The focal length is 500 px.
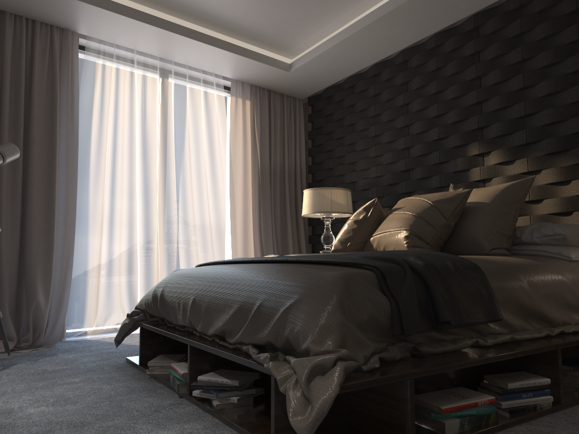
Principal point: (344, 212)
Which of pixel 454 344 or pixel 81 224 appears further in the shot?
pixel 81 224

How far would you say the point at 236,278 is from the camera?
2125 millimetres

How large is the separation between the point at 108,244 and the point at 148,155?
860mm

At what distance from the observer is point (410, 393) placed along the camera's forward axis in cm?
151

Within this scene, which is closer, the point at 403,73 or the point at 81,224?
the point at 81,224

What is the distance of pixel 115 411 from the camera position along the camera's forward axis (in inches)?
79.7

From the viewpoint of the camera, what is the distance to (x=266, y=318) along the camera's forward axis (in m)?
1.74

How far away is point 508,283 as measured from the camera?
2143 millimetres

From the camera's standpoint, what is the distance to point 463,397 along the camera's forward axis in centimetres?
177

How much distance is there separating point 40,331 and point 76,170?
127cm

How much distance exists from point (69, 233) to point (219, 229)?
141 centimetres

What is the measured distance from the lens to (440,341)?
5.99 ft

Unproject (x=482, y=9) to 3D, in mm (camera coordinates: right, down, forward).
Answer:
(1084, -1582, 3889)

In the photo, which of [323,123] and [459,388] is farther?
[323,123]

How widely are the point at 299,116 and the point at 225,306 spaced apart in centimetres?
409

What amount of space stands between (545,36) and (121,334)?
3.33 m

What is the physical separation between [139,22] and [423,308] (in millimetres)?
3412

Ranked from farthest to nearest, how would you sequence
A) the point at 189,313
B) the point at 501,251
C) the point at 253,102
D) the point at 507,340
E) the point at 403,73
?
the point at 253,102 → the point at 403,73 → the point at 501,251 → the point at 189,313 → the point at 507,340

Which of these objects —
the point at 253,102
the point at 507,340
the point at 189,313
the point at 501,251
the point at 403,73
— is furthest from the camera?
the point at 253,102

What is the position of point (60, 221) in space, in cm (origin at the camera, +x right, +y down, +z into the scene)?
(-220, 7, 385)

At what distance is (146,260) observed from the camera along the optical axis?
14.5 ft

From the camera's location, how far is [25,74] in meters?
3.84

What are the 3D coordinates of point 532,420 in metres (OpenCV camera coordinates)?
(0.71, 0.78, 1.86)
